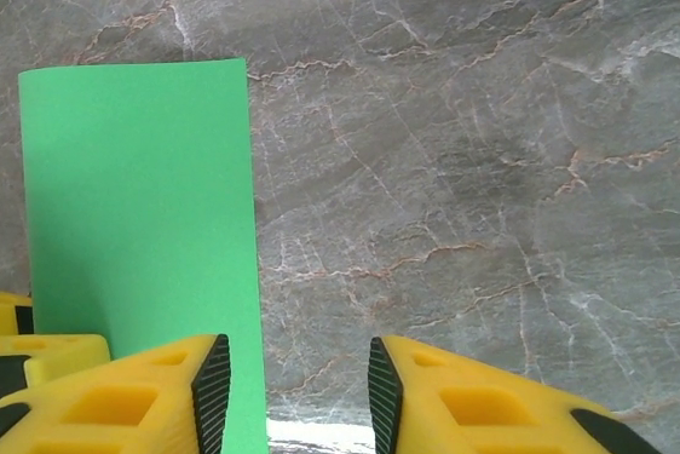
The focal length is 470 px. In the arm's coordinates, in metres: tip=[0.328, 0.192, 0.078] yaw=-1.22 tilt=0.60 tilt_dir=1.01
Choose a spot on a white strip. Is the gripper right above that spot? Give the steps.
White strip: at (347, 441)
Spot straight below the gripper: (374, 288)
Offset right in the image ≈ -0.009 m
Offset up in the image ≈ -0.052 m
Image right, in the arm's axes = (cos(yaw), sin(yaw)) = (cos(-1.22), sin(-1.22)) = (0.344, -0.939)
Image up, in the arm's axes = (-sin(yaw), cos(yaw)) = (0.939, 0.344)
Move = offset right × image right + offset up × image up = -0.009 × (0.344, -0.939) + (-0.052) × (0.939, 0.344) = (-0.052, -0.009) m
Target = tip + move = (0.328, 0.192) + (-0.052, -0.009) = (0.276, 0.183) m
Distance to move = √((-0.052)² + (-0.009)²) = 0.053 m
Lined up (within 0.02 m)? 0.053 ≥ 0.02, so no
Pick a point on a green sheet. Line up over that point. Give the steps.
Green sheet: at (140, 217)
Spot straight below the gripper: (374, 288)
Offset right in the image ≈ -0.084 m
Offset up in the image ≈ 0.021 m
Image right, in the arm's axes = (cos(yaw), sin(yaw)) = (cos(-1.22), sin(-1.22)) = (0.344, -0.939)
Image up, in the arm's axes = (-sin(yaw), cos(yaw)) = (0.939, 0.344)
Move = offset right × image right + offset up × image up = -0.084 × (0.344, -0.939) + 0.021 × (0.939, 0.344) = (-0.009, 0.086) m
Target = tip + move = (0.328, 0.192) + (-0.009, 0.086) = (0.319, 0.278) m
Distance to move = √((-0.009)² + 0.086²) = 0.086 m
Lined up already (within 0.02 m)? 0.086 ≥ 0.02, so no
